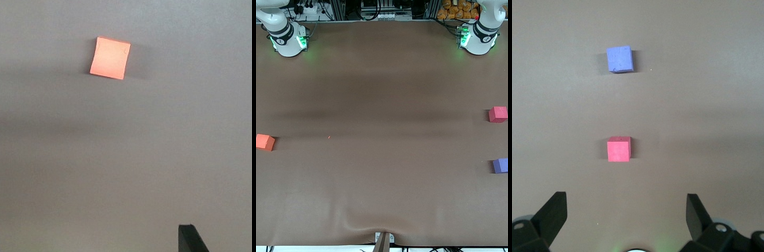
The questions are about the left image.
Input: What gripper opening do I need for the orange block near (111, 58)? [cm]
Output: 5.7 cm, roughly.
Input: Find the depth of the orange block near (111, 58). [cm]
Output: Around 53.4 cm.
